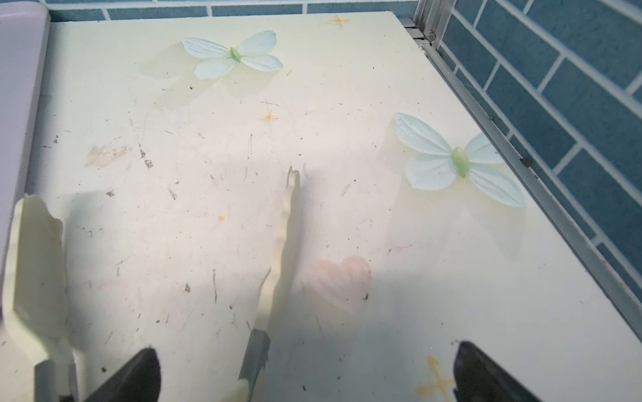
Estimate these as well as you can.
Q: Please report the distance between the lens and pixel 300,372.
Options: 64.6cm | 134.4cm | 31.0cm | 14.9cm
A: 14.9cm
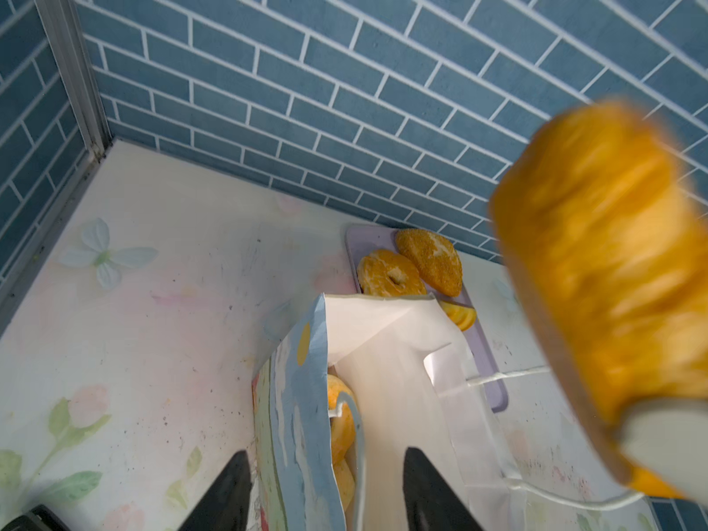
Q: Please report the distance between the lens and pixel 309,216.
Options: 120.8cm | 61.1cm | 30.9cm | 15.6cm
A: 61.1cm
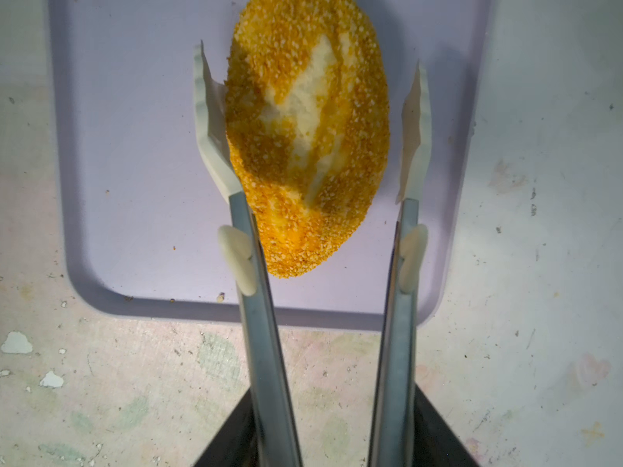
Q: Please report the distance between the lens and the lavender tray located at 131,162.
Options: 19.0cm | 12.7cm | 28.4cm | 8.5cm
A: 19.0cm
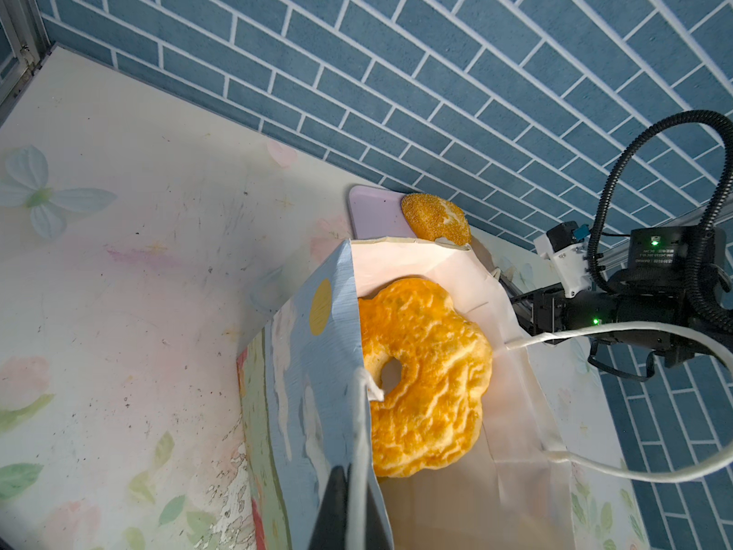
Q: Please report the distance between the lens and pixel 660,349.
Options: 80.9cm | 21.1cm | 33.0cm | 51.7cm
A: 33.0cm
